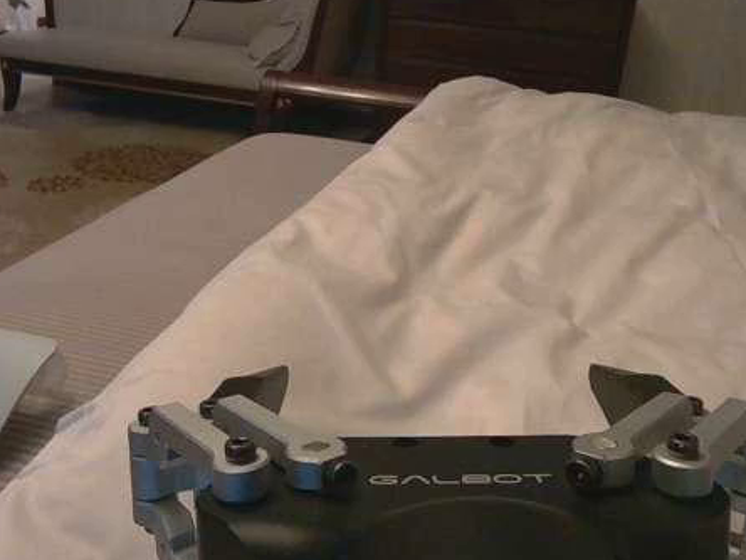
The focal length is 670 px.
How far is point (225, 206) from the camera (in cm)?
120.3
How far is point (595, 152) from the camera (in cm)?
104.9
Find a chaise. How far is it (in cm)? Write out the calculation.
Location: (231, 37)
Opposite edges: (4, 82), (349, 29)
Apparent size = √((349 − 4)² + (82 − 29)²) = 349 px
True size ≈ 173.7 cm
Distance from the camera = focal length × true size / apparent size = 670 × 173.7 / 349 = 333.5 cm
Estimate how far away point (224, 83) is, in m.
3.018
